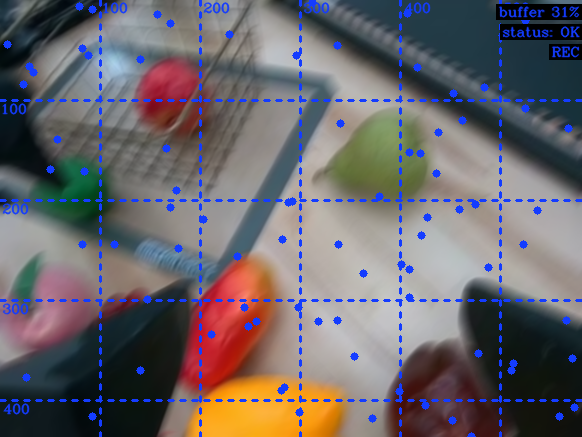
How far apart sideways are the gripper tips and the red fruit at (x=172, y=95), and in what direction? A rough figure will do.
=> 14 centimetres to the left
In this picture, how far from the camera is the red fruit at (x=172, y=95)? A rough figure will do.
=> approx. 43 centimetres
